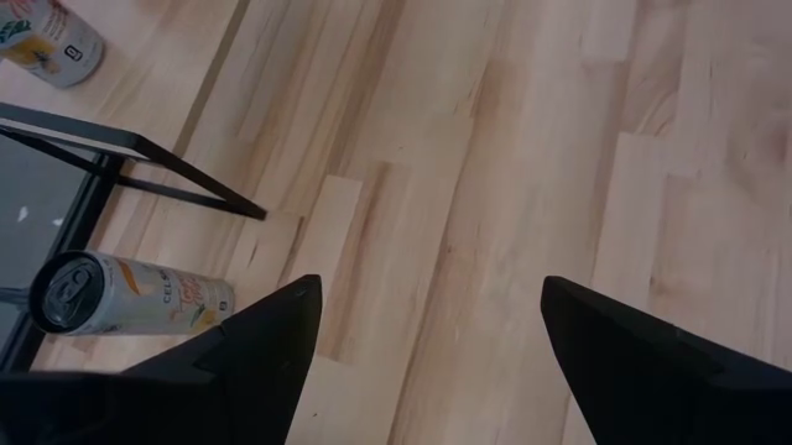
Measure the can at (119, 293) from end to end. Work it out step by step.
Real span ~ 15.8 cm
Opposite edges: (30, 293), (233, 293)
Span in pixels = 233 - 30 = 203 px
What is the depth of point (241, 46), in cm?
48.6
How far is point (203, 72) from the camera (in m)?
0.298
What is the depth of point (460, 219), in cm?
38.8
